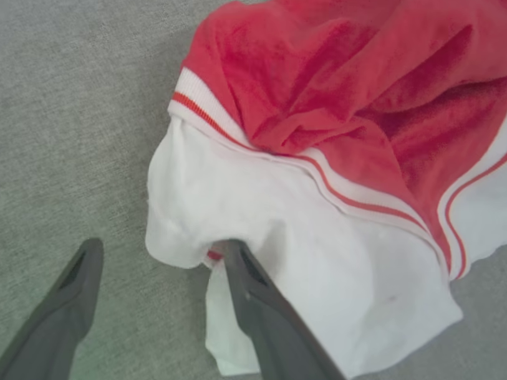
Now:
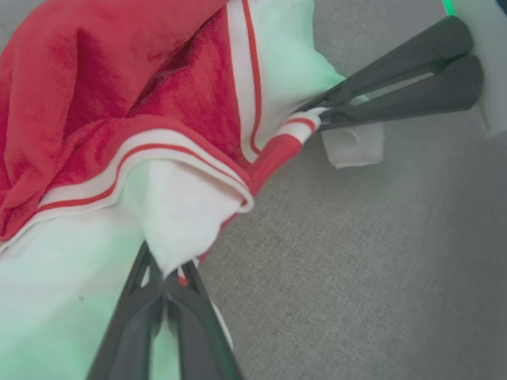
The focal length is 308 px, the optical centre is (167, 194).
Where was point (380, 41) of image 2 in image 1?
out of view
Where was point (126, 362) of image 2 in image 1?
on the gripper
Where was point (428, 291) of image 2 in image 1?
out of view
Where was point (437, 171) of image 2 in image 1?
out of view
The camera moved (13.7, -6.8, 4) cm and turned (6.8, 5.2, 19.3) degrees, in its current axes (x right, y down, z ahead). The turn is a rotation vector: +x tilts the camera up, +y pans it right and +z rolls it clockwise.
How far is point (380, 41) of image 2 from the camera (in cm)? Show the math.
Match in image 1: out of view, so can't triangulate
Depth ≈ 29.1 cm
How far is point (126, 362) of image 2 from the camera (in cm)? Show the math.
Match in image 1: it moves with the camera, so can't triangulate
Depth ≈ 6.2 cm
